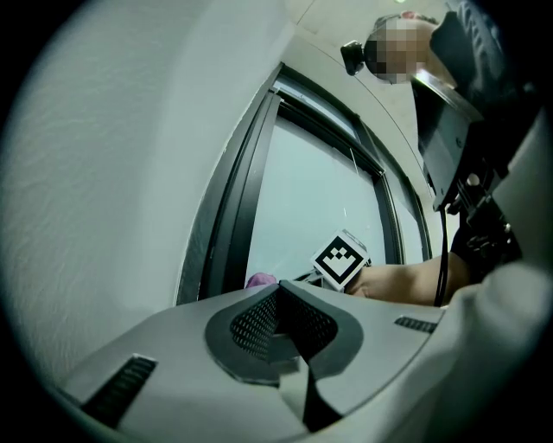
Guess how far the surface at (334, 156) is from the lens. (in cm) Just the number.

61.0

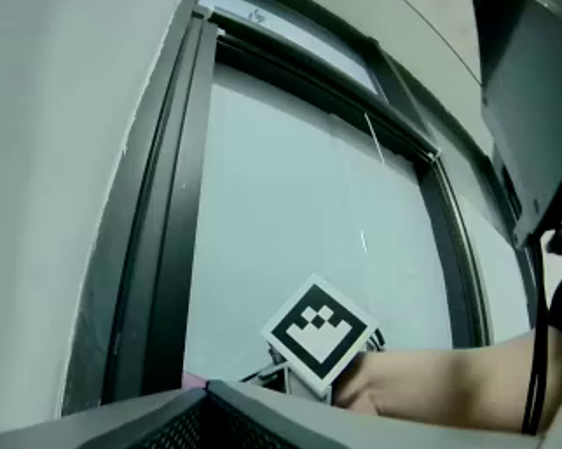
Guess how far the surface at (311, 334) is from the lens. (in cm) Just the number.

18.7

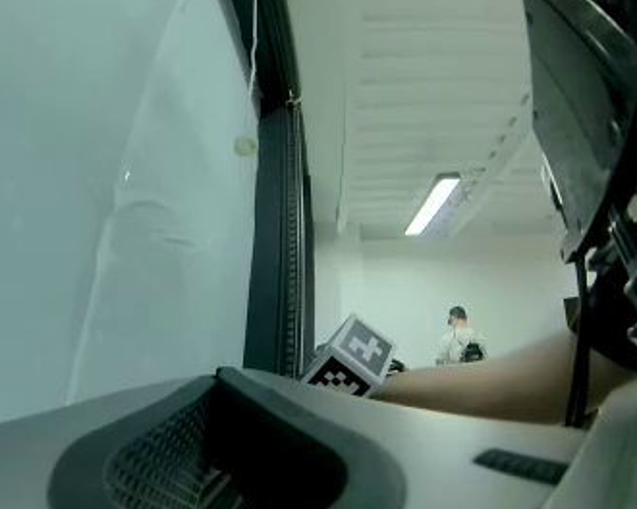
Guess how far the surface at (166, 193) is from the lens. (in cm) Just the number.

21.7

